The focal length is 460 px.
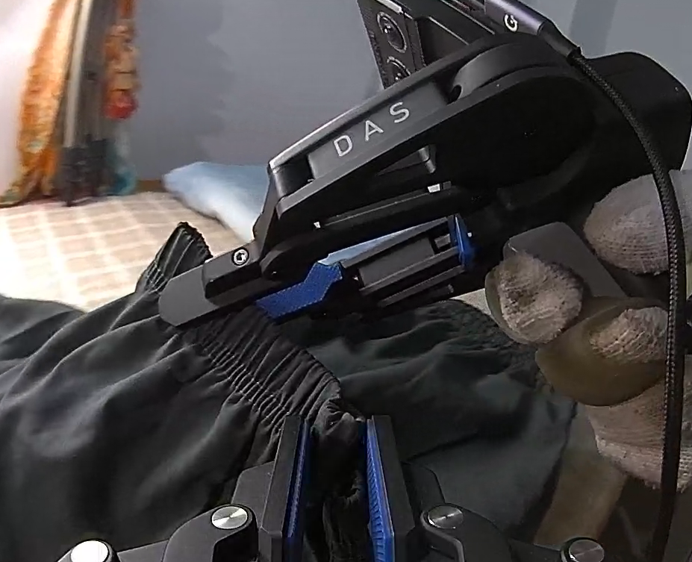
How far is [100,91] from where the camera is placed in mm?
452

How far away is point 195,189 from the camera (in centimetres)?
48.4

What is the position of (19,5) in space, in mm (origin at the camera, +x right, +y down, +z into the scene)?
(-345, -304, 340)

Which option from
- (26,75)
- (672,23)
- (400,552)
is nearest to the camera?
(400,552)

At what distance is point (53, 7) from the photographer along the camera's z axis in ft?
1.209

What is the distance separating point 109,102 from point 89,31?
96 mm

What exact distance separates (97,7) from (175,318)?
1.475 ft

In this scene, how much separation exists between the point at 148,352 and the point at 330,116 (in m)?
0.683

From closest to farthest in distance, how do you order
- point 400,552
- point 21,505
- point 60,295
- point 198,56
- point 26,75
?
point 400,552 → point 21,505 → point 60,295 → point 26,75 → point 198,56

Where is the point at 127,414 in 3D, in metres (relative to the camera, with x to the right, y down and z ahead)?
(-0.064, 0.038, 0.121)

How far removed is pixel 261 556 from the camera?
0.068m

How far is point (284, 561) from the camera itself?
0.068m

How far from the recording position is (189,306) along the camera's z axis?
13.8cm

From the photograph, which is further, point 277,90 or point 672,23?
point 672,23

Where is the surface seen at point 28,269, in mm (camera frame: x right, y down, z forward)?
(-263, -15, 322)

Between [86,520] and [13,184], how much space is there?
495mm

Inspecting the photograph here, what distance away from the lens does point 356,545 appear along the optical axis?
0.324ft

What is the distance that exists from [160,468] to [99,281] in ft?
0.883

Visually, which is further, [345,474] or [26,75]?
[26,75]

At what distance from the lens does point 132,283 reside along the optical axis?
0.343 m

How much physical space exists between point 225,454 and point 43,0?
523 mm

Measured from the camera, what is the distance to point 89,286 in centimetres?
32.5

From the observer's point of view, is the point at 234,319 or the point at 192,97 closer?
the point at 234,319
